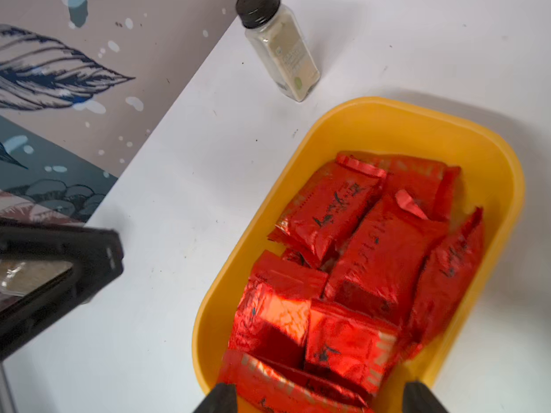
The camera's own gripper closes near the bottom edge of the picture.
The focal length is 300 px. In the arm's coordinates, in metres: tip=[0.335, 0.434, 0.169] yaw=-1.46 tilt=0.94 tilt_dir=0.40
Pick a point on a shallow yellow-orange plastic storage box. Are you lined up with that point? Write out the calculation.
Shallow yellow-orange plastic storage box: pixel (369, 124)
Where the gripper would land, going straight down: (380, 385)
Error right in the picture ≈ 0.009 m (measured in the arm's xy plane; from this camera angle, the point appears left of the landing spot)
Error up in the picture ≈ 0.181 m
Picture right, in the arm's axes = (cos(yaw), sin(yaw)) = (cos(-1.46), sin(-1.46)) = (0.111, -0.994)
Picture up, in the arm's axes = (-sin(yaw), cos(yaw)) = (0.994, 0.111)
Move = error right × picture right + error up × picture up = 0.009 × (0.111, -0.994) + 0.181 × (0.994, 0.111) = (0.181, 0.011) m
Goal = tip + move = (0.335, 0.434) + (0.181, 0.011) = (0.516, 0.445) m
Length of the move = √(0.181² + 0.011²) = 0.181 m
Lined up (within 0.02 m)? 0.181 ≥ 0.02, so no
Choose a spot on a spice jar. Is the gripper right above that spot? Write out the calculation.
Spice jar: pixel (272, 32)
Where the gripper would land, going straight down: (380, 385)
Error right in the picture ≈ -0.070 m
Error up in the picture ≈ 0.279 m
Picture right, in the arm's axes = (cos(yaw), sin(yaw)) = (cos(-1.46), sin(-1.46)) = (0.111, -0.994)
Picture up, in the arm's axes = (-sin(yaw), cos(yaw)) = (0.994, 0.111)
Move = error right × picture right + error up × picture up = -0.070 × (0.111, -0.994) + 0.279 × (0.994, 0.111) = (0.270, 0.101) m
Goal = tip + move = (0.335, 0.434) + (0.270, 0.101) = (0.605, 0.535) m
Length of the move = √(0.270² + 0.101²) = 0.288 m
Lined up (within 0.02 m)? 0.288 ≥ 0.02, so no
